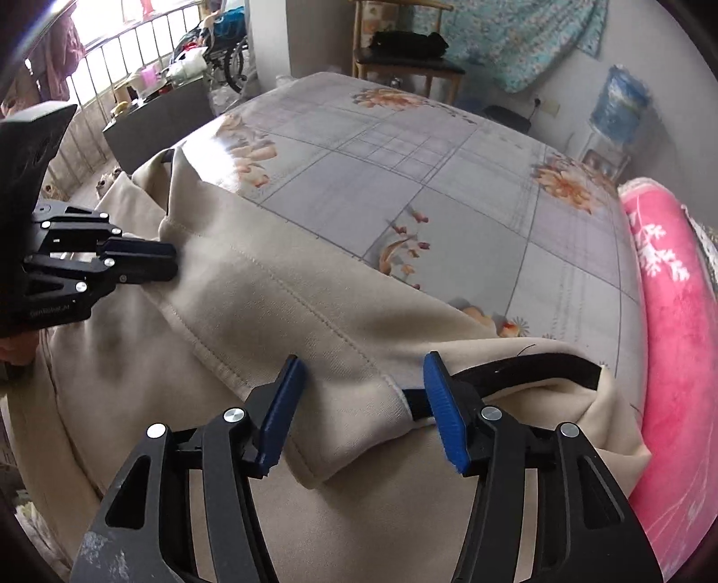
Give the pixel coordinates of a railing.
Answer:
(112, 58)

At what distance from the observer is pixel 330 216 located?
0.658ft

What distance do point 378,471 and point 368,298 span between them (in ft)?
0.281

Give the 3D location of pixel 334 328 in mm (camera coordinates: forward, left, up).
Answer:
(126, 14, -15)

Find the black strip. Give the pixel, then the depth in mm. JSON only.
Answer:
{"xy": [530, 368], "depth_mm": 116}

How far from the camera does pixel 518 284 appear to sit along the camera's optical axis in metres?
0.174

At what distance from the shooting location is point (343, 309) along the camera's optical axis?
0.133 m

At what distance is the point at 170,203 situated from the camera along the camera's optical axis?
17.1 cm

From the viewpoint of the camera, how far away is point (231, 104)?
129.2 cm

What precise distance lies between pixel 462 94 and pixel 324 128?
1392 millimetres

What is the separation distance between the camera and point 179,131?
928 mm

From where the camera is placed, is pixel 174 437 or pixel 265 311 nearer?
pixel 174 437

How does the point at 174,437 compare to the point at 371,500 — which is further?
the point at 371,500

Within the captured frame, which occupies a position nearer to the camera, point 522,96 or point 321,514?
point 321,514

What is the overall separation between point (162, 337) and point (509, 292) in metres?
0.229

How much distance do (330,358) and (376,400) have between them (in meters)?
0.028

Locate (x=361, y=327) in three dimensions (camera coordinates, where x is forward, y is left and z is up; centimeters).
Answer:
(13.0, 0.2, -1.5)

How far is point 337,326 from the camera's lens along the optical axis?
12.7 cm

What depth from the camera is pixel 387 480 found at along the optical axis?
0.108 metres
